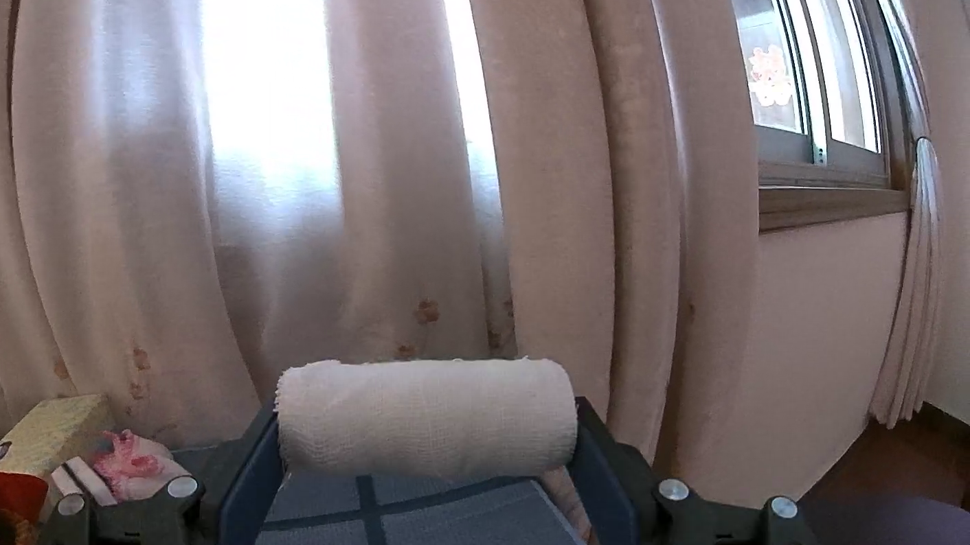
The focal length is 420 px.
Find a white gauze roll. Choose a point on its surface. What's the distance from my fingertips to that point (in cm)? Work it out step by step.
Where the fingertips would meet: at (430, 406), depth ≈ 12.9 cm
White gauze roll: at (427, 422), depth ≈ 9.7 cm
Forward = object depth - fingertip depth = 9.7 - 12.9 = -3.2 cm
Right of the fingertips ≈ -0.1 cm
Down from the fingertips ≈ -0.5 cm
Distance = sqrt(forward^2 + right^2 + down^2) = sqrt((-3.2)^2 + (-0.1)^2 + (-0.5)^2) = 3.2 cm
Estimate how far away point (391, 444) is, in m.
0.10
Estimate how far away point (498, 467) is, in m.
0.10
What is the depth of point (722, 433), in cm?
28.7
